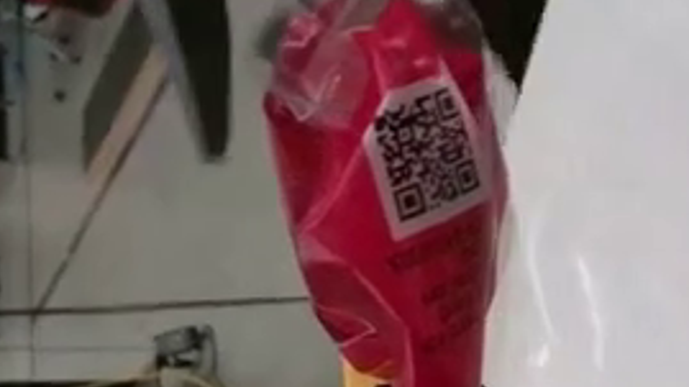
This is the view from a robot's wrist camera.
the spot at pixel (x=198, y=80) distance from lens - 13cm
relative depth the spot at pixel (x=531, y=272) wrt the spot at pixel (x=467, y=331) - 34cm
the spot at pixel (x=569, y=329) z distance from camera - 40cm
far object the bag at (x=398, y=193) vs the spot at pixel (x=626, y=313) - the spot at pixel (x=626, y=313)
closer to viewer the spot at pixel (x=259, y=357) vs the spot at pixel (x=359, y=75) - the spot at pixel (x=359, y=75)
